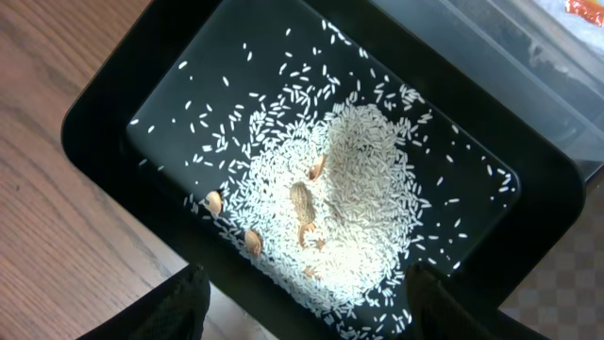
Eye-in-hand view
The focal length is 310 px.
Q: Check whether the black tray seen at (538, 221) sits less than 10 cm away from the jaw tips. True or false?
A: false
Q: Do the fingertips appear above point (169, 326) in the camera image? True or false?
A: true
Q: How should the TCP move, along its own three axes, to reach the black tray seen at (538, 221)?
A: 14.4 cm right, 3.8 cm down and 8.3 cm forward
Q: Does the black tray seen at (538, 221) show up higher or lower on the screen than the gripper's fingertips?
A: higher
